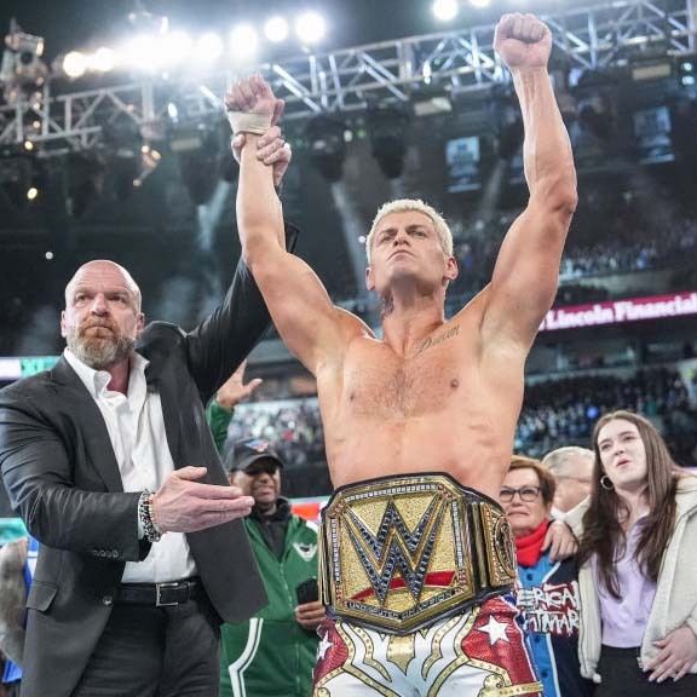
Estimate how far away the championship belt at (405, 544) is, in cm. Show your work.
Endpoints: (319, 559), (515, 558)
Actual span ≈ 35.4 cm
Span in pixels = √((515 − 319)² + (559 − 558)²) = 196 px
Focal length ≈ 1050 px
Depth = focal length × actual span ÷ span in pixels = 1050 × 35.4 ÷ 196 = 189.6 cm
